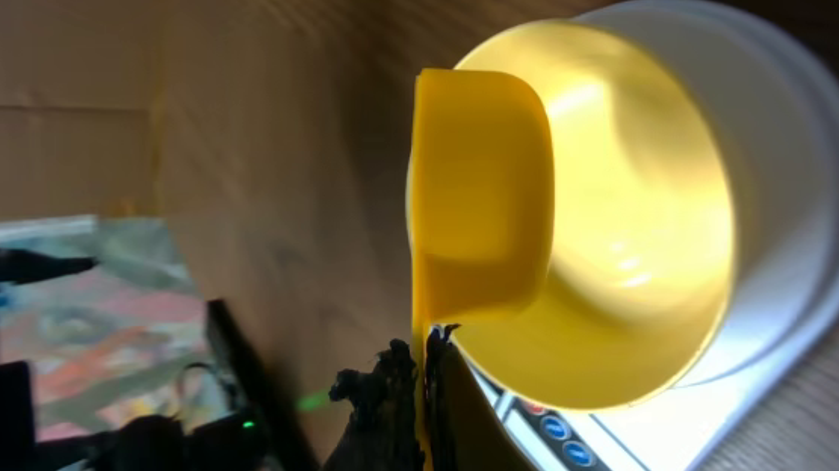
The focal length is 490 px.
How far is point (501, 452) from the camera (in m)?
0.060
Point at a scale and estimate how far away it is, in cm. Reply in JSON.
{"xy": [640, 444], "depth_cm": 19.5}
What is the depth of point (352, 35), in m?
0.362
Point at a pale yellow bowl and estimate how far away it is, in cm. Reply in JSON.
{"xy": [612, 332], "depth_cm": 16.8}
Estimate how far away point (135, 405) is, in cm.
113.0
